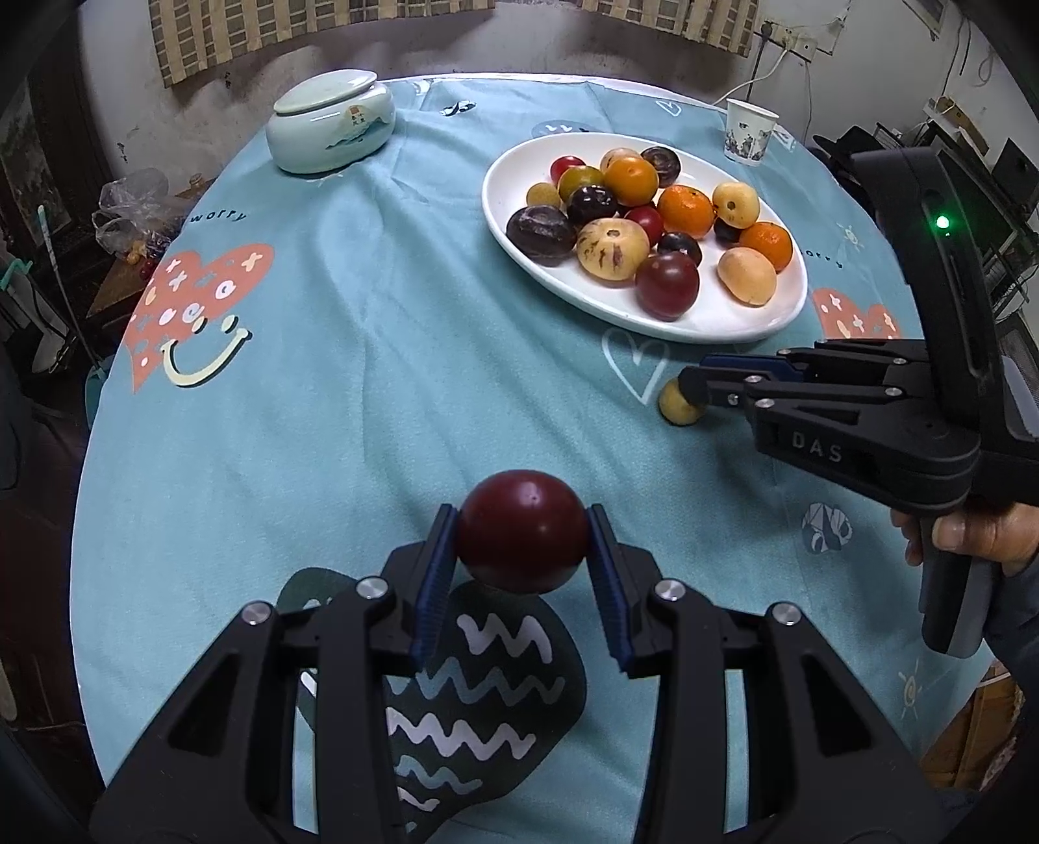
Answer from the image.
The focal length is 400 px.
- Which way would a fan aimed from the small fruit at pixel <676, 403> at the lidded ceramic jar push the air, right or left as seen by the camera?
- left
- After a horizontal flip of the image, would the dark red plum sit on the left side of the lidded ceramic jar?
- yes
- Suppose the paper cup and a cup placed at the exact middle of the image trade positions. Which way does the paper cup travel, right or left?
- left
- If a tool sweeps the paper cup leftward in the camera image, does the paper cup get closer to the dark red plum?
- yes
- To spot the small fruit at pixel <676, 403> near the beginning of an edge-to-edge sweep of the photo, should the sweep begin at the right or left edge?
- right
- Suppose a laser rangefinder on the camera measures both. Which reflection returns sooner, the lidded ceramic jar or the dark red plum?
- the dark red plum
